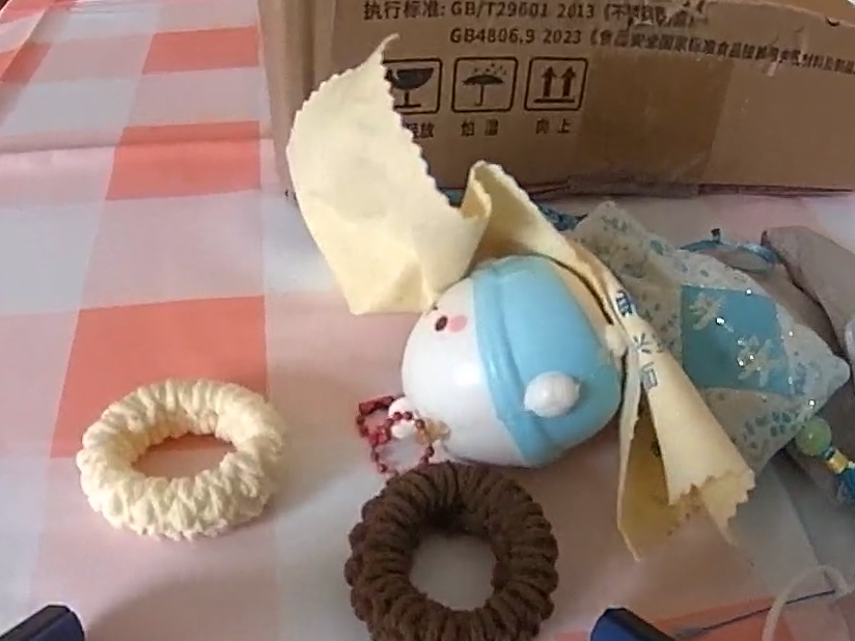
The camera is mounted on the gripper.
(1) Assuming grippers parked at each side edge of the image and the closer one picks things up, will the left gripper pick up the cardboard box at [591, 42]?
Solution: no
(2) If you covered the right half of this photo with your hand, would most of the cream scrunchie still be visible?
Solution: yes
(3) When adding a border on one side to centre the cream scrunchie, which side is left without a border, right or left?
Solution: right
